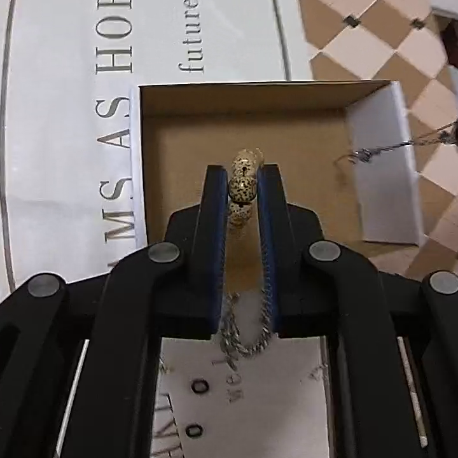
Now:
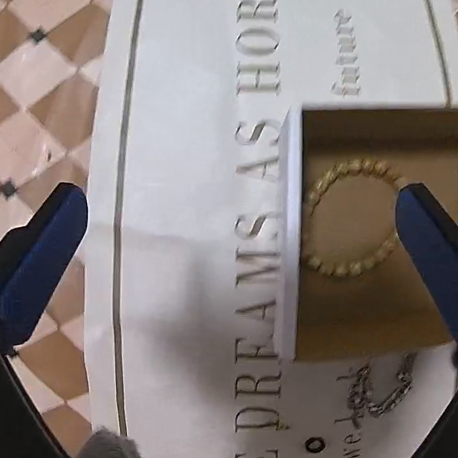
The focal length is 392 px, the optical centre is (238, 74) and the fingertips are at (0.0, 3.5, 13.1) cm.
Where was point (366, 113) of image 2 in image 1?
[202, 90]
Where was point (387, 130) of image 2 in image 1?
[227, 104]
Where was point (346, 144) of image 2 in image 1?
[192, 116]
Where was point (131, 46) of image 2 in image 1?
[7, 34]
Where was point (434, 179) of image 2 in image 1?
[275, 146]
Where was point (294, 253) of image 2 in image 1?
[142, 215]
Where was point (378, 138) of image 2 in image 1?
[221, 111]
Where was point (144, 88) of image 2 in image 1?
[18, 71]
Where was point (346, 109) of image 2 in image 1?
[182, 87]
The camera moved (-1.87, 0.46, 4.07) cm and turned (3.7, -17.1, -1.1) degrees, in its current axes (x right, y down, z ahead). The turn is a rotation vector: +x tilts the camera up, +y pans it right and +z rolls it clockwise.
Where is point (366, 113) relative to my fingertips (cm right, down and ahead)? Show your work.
In image 1: (202, 90)
Lens distortion: too large to triangulate
Depth by eye ≈ 18.5 cm
Right of the camera ≈ 6.3 cm
Down from the camera ≈ 1.9 cm
From the fingertips = (right, down, depth) − fingertips = (6.3, 1.9, 18.5) − (0.0, 3.5, 13.1) = (6.3, -1.6, 5.4) cm
Is that point where the fingertips would close? no
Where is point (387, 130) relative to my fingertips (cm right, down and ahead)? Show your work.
In image 1: (227, 104)
Lens distortion: too large to triangulate
Depth by eye ≈ 21.0 cm
Right of the camera ≈ 8.4 cm
Down from the camera ≈ 3.2 cm
From the fingertips = (right, down, depth) − fingertips = (8.4, 3.2, 21.0) − (0.0, 3.5, 13.1) = (8.4, -0.3, 7.9) cm
Is that point where the fingertips would close? no
